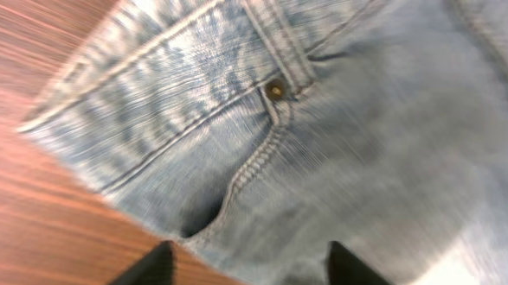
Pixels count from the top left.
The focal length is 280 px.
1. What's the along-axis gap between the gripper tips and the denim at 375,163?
7.8 centimeters
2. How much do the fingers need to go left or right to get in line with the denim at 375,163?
right by 7.3 centimeters
